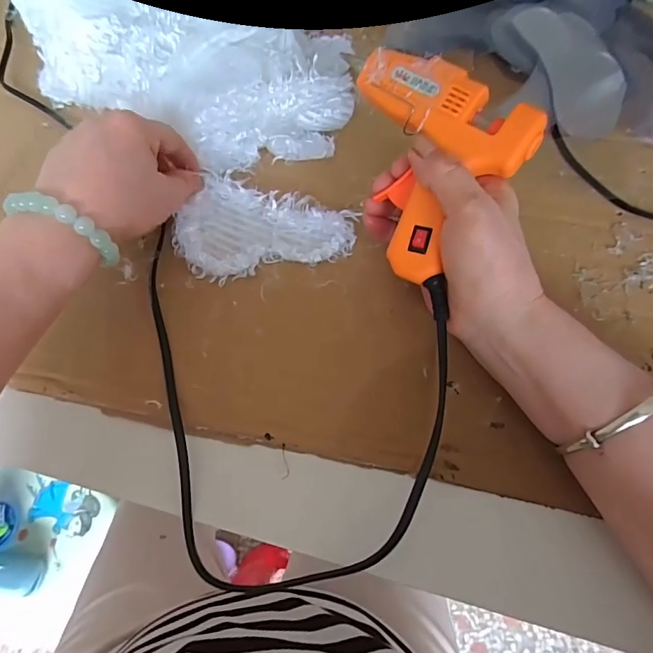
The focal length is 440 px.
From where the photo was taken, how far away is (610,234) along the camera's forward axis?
31.6cm

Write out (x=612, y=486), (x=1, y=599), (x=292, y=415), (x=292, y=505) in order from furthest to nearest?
(x=1, y=599)
(x=292, y=505)
(x=292, y=415)
(x=612, y=486)

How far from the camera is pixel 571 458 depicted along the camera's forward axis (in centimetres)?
23.1

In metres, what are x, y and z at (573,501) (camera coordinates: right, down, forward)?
(0.132, 0.093, 0.237)

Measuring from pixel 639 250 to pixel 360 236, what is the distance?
19.4 cm

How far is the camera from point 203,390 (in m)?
0.275

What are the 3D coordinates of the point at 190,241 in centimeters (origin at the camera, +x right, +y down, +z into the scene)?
(-9.5, -6.0, 31.0)

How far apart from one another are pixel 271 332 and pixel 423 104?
0.536 feet

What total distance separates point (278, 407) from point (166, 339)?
0.086 metres

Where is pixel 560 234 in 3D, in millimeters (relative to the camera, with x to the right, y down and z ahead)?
(169, -66, 320)

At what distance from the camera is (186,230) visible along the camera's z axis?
31.4 centimetres

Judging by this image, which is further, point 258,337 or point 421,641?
point 421,641

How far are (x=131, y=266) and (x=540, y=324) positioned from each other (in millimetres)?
260

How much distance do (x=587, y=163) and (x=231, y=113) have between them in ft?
0.908

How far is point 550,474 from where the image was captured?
0.244 metres

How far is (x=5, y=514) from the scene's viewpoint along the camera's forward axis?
692 mm

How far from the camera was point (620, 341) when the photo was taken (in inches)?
11.04

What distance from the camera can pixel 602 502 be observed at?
0.728ft

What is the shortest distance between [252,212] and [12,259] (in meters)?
0.158

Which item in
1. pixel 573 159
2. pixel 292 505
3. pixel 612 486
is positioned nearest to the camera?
pixel 612 486

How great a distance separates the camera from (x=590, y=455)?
0.706 feet

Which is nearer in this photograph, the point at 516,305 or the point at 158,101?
the point at 516,305
